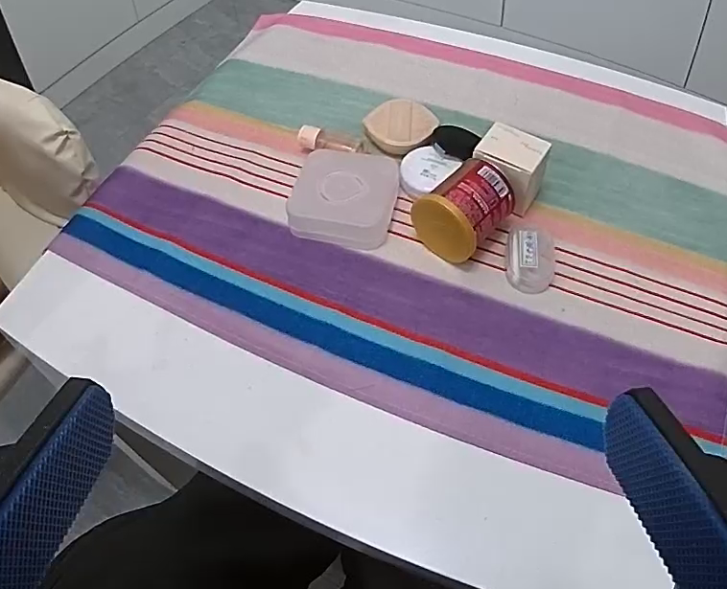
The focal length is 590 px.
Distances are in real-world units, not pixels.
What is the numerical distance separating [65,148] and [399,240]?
1.081ft

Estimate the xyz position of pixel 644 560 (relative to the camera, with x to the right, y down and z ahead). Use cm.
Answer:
(17.4, 17.2, 31.4)

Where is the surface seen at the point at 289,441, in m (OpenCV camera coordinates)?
(-0.048, 0.097, 0.377)

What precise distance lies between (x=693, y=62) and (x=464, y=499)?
3.908ft

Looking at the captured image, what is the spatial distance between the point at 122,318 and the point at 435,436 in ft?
0.822

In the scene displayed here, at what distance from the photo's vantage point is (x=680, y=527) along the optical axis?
0.078 m

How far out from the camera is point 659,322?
0.410m

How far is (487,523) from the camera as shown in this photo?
340mm

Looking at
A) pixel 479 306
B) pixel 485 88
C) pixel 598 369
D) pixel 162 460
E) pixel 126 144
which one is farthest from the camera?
pixel 126 144

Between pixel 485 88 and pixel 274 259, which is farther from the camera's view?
pixel 485 88

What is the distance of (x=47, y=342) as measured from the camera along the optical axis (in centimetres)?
42.2

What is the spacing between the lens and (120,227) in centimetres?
48.6

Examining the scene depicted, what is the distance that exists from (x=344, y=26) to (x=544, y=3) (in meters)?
0.782

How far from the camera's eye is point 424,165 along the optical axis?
49.1 cm

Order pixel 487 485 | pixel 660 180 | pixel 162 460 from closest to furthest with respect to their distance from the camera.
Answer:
pixel 487 485 < pixel 660 180 < pixel 162 460

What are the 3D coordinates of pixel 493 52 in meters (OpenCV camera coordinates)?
(0.148, -0.270, 0.615)

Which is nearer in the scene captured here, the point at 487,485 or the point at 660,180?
the point at 487,485

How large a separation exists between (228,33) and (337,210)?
4.197ft

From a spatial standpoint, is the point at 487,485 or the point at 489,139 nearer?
the point at 487,485

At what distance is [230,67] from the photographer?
618mm

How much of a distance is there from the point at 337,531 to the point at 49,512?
287 millimetres

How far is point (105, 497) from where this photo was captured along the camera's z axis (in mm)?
797

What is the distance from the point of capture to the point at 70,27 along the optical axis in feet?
4.104
